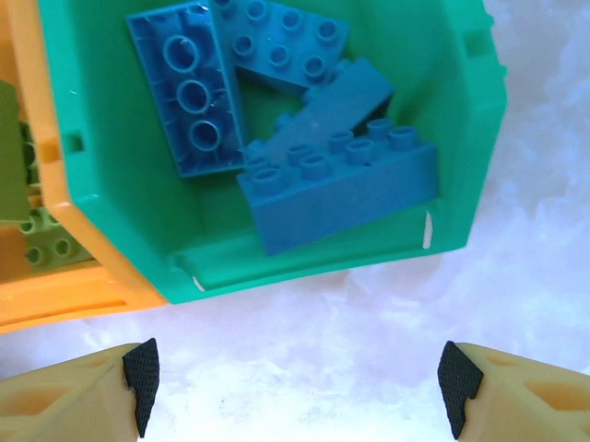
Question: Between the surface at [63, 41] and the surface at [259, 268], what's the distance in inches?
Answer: Approximately 3.8 inches.

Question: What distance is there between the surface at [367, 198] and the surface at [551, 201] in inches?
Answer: Approximately 4.0 inches.

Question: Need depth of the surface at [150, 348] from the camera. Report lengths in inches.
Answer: Approximately 3.7 inches.

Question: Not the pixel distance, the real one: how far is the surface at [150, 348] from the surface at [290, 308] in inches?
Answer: Approximately 3.6 inches.

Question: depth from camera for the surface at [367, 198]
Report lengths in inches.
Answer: Approximately 4.6 inches.

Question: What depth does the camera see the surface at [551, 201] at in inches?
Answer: Approximately 6.3 inches.

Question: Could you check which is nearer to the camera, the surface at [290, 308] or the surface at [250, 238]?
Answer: The surface at [250, 238].

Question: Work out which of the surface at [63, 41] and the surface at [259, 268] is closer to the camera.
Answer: The surface at [63, 41].

